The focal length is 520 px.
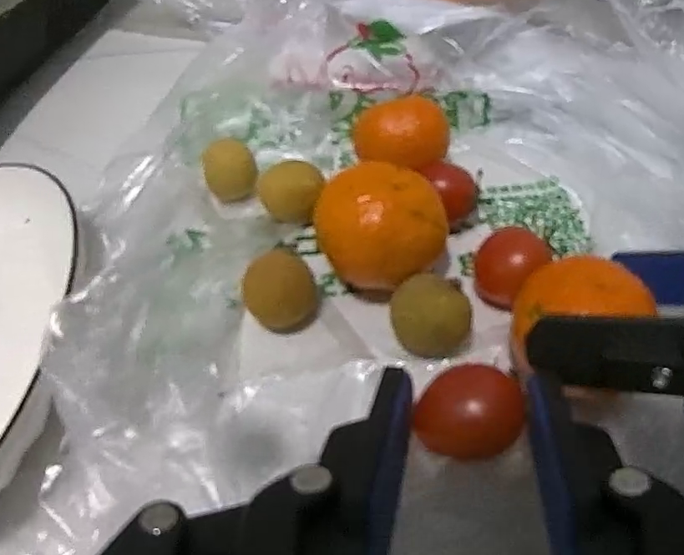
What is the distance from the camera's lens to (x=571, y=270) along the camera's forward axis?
0.135m

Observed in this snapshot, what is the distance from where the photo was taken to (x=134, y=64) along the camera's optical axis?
1.103 feet

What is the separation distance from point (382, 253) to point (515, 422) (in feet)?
0.219

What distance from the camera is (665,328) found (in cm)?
9.6

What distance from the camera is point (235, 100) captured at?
0.769ft

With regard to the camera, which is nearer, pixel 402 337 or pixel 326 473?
pixel 326 473

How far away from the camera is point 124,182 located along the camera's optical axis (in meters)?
0.218

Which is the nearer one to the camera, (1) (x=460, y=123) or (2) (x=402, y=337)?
(2) (x=402, y=337)

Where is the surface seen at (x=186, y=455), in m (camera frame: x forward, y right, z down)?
(0.143, -0.049, 0.052)

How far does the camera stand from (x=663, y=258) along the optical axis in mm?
139

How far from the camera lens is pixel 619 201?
0.670ft

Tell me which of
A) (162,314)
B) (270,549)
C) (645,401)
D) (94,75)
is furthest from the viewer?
(94,75)

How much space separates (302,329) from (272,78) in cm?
13.1

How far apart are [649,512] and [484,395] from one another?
0.055 metres

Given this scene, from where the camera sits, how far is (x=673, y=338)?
94 mm

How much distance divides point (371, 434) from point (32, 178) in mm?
193

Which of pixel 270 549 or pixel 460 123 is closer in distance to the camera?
pixel 270 549

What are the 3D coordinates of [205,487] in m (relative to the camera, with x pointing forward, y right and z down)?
(0.139, -0.043, 0.061)

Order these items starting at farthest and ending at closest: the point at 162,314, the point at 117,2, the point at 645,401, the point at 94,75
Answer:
the point at 117,2 > the point at 94,75 > the point at 162,314 > the point at 645,401

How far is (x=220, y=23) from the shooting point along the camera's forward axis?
0.331 m

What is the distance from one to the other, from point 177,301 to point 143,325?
0.029 meters

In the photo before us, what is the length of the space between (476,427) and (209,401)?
0.086 meters

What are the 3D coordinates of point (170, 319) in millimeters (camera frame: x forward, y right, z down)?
(177, -62, 15)
